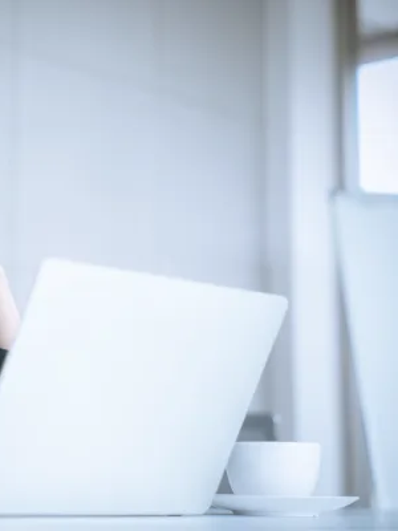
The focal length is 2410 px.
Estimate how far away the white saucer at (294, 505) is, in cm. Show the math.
Edges: (212, 502), (349, 505)
Actual size ≈ 12.9 cm
Size in pixels = √((349 − 212)² + (505 − 502)²) = 137 px
Depth = focal length × actual size ÷ size in pixels = 2410 × 12.9 ÷ 137 = 226.9 cm
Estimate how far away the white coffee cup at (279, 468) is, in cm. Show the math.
Edges: (226, 468), (319, 470)
Actual size ≈ 9.1 cm
Size in pixels = √((319 − 226)² + (470 − 468)²) = 93 px
Depth = focal length × actual size ÷ size in pixels = 2410 × 9.1 ÷ 93 = 235.8 cm
